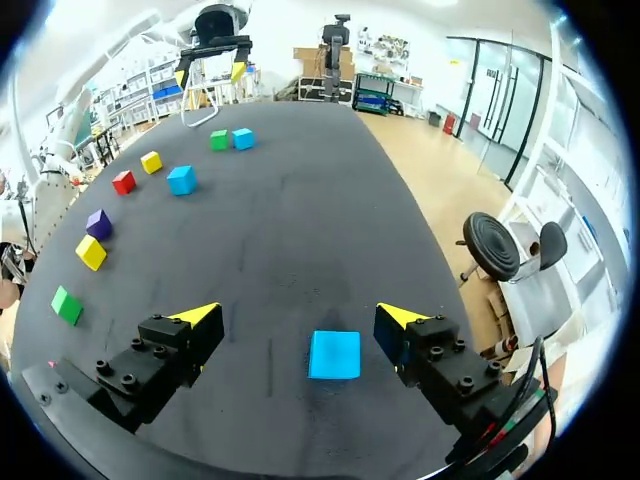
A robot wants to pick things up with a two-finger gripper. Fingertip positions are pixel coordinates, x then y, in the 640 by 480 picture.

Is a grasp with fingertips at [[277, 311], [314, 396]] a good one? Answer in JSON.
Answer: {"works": false, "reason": "slips"}

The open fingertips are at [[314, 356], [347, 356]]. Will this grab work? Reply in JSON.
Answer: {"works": false, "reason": "too_narrow"}

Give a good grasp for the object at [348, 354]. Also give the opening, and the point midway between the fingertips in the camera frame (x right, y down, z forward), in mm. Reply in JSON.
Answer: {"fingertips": [[294, 356], [366, 360]], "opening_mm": 52, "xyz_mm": [18, 89, 127]}

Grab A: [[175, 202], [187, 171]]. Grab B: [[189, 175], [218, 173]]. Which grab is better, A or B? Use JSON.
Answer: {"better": "A", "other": "finger_hits_object"}

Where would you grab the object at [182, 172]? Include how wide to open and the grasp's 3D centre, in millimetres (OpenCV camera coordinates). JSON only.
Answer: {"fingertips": [[165, 188], [201, 183]], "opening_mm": 62, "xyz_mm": [-175, -66, 260]}

